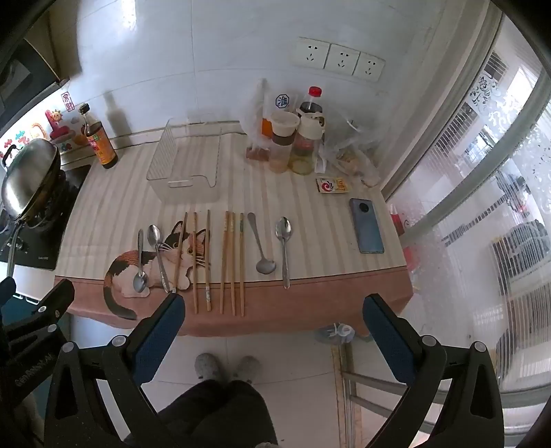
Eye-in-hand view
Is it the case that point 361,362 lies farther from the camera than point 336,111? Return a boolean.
true
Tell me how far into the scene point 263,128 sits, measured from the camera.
52.5 cm
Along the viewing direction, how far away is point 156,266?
40.4 cm
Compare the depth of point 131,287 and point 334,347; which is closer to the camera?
point 131,287
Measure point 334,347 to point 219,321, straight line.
94.7 cm
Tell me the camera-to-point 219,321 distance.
37.8 cm
